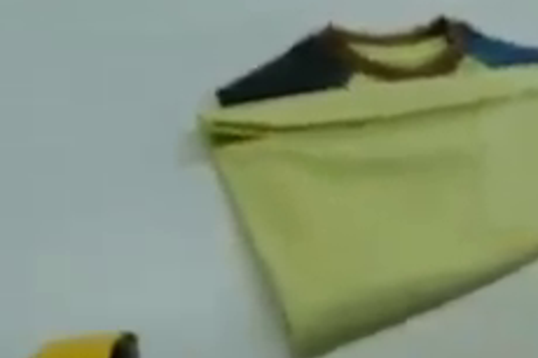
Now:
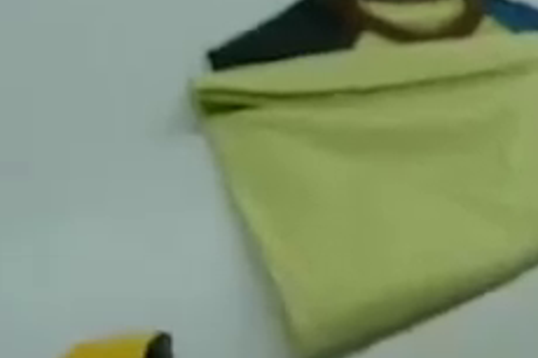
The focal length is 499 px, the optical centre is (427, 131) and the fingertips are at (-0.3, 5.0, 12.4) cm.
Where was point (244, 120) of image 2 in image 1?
[249, 150]
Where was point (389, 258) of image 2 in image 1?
[378, 265]
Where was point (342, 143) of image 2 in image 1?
[337, 168]
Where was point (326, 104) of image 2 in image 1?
[322, 134]
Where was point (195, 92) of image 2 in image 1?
[204, 126]
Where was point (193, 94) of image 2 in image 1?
[202, 128]
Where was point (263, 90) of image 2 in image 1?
[265, 123]
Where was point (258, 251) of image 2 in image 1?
[259, 261]
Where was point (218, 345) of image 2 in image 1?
[216, 339]
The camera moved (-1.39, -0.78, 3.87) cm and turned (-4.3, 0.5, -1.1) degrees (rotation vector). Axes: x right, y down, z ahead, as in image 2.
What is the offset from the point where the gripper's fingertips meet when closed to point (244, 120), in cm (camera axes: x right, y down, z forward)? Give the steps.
In image 1: (249, 150)
Lens distortion: too large to triangulate
Estimated depth ≈ 25.5 cm
Right of the camera ≈ -9.8 cm
Down from the camera ≈ -0.6 cm
From the fingertips = (right, down, depth) - fingertips = (-9.8, -0.6, 25.5) - (-0.3, 5.0, 12.4) = (-9.5, -5.6, 13.1) cm
If I closed now, would that point be between the fingertips? no
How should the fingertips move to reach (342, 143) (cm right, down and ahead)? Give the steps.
In image 1: (337, 168)
Lens distortion: small
With the camera's turn undone = (337, 168) rotated by (4.3, -0.5, 1.1) degrees = (332, 129)
Shift in y = 129 - 143 = -14 px
Pixels from centre = 129 - 131 = -2 px
Depth = (focal length * move down - pixels from centre * move ahead) / shift = (499 * (-0.78) - (-2) * 3.87) / (-14) = (-389.22 - (-7.74)) / (-14) = -381.48 / (-14) = 27.2 cm
Right of the camera = (x - centre x) * depth / focal length = (342 - 427) * 27.2 / 499 = -4.6 cm
Down from the camera = (y - centre y) * depth / focal length = (143 - 131) * 27.2 / 499 = 0.7 cm
From the fingertips = (right, down, depth) - fingertips = (-4.6, 0.7, 27.2) - (-0.3, 5.0, 12.4) = (-4.3, -4.3, 14.8) cm
If I closed now, would that point be between the fingertips? no
